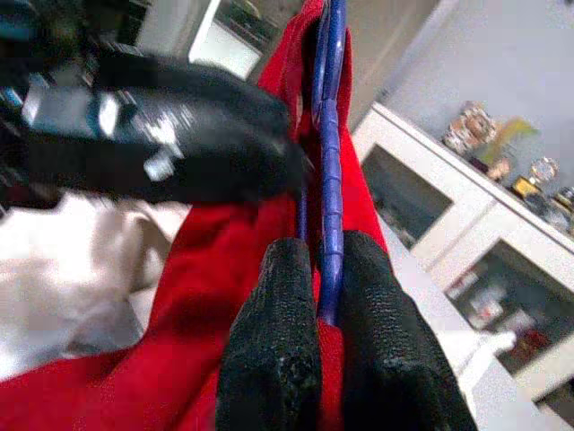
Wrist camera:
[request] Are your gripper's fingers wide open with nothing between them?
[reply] No, they're closed on something.
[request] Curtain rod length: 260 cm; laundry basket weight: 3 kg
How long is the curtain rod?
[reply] 260 cm
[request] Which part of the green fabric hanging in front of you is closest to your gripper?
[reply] The fabric is red, not green.
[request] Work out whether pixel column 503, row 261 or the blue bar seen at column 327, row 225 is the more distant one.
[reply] Pixel column 503, row 261 is further away.
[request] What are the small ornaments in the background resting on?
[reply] On top of the white cabinet.
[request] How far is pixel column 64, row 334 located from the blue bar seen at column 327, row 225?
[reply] Just about 19.3cm.
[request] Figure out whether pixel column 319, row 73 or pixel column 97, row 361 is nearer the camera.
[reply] Pixel column 319, row 73 is closer.
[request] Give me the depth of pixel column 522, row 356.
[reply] The depth is 90.1cm.
